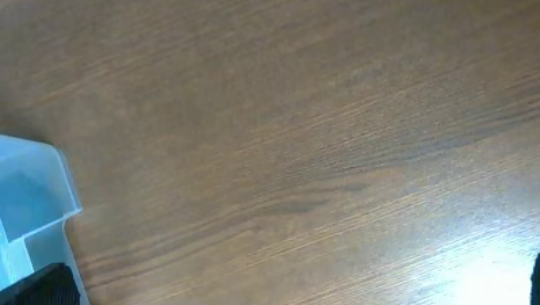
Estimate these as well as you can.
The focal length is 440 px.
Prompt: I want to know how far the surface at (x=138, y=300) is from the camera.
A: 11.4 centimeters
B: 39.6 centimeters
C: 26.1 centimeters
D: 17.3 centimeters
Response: B

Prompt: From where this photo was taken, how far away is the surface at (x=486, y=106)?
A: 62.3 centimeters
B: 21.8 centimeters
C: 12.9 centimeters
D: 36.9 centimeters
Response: D

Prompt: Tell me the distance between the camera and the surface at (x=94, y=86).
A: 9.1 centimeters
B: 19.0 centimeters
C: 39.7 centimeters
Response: C

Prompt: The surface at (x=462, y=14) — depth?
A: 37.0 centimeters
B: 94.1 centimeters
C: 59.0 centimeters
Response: A

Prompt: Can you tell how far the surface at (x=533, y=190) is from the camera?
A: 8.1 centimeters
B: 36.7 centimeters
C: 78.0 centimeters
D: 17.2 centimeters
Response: B

